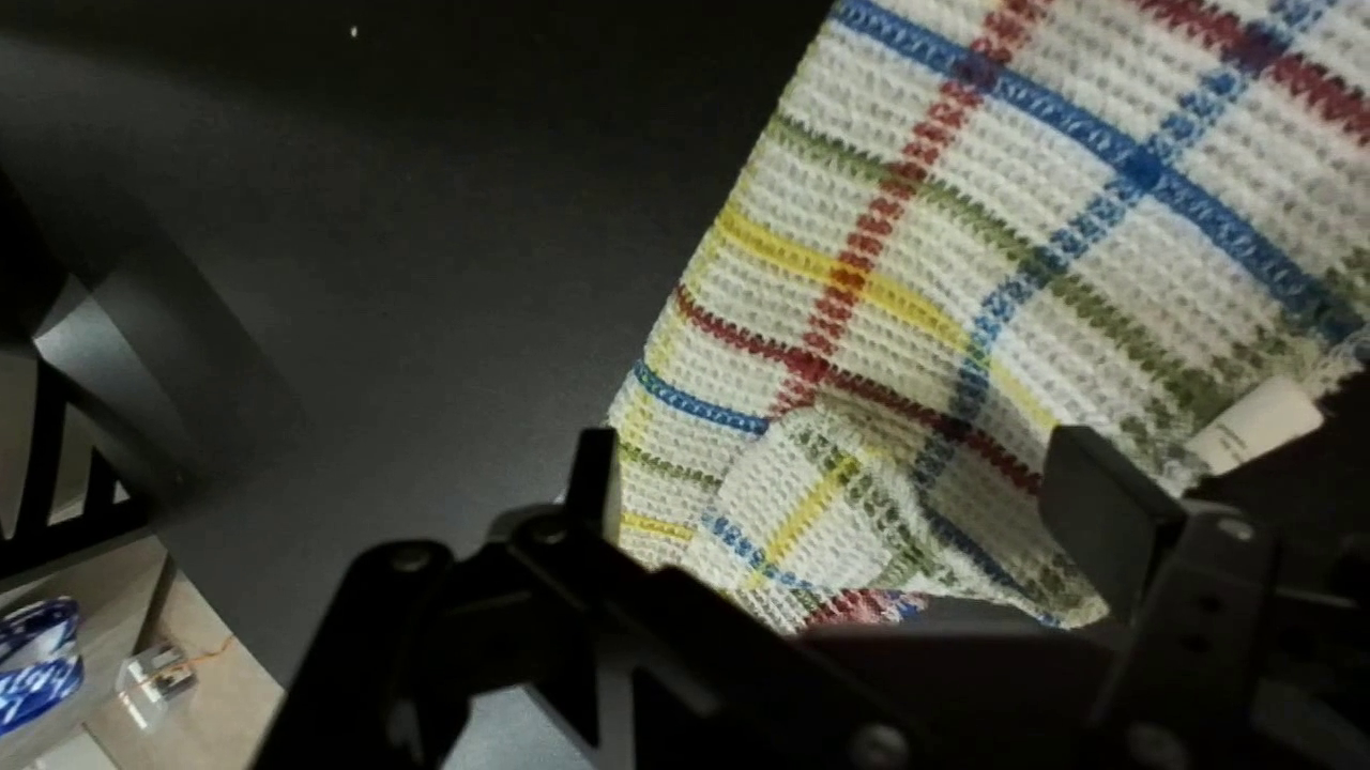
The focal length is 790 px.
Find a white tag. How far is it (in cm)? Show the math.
Location: (1258, 427)
Edge pixels: (1197, 457), (1307, 395)
Apparent size = sqrt((1307 - 1197)**2 + (457 - 395)**2) = 126 px
Real size ~ 2.4 cm
Distance = focal length * real size / apparent size = 790 * 2.4 / 126 = 15.0 cm
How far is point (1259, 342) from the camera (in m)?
0.17
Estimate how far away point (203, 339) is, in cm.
44.4
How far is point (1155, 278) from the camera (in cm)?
17.9
